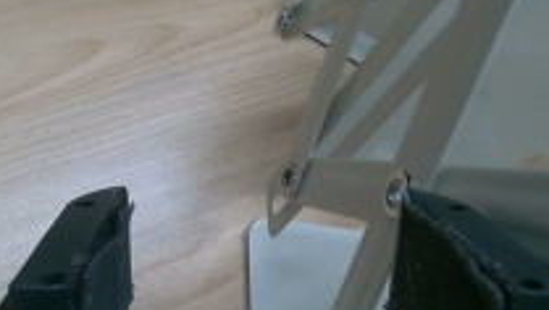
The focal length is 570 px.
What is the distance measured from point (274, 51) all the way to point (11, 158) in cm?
13.0

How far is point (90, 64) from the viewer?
223 millimetres

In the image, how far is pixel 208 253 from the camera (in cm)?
20.2

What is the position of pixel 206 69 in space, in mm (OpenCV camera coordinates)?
(-30, -36, 246)

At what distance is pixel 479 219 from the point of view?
3.58 inches

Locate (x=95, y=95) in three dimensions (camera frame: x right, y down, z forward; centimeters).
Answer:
(-6.9, -2.3, 21.6)

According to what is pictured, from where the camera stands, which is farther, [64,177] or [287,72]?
[287,72]

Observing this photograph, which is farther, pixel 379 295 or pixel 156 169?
pixel 156 169

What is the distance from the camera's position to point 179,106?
23.0 centimetres

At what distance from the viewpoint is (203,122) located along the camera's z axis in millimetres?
231

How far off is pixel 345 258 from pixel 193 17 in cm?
12.5

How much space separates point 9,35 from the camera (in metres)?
0.21

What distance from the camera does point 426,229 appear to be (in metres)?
0.09

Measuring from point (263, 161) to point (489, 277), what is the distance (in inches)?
6.31

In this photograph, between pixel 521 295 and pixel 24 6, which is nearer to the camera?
pixel 521 295

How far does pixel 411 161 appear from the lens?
115 mm

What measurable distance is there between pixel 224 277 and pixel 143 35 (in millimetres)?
109

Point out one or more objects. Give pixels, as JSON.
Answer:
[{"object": "link strip", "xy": [363, 274]}]
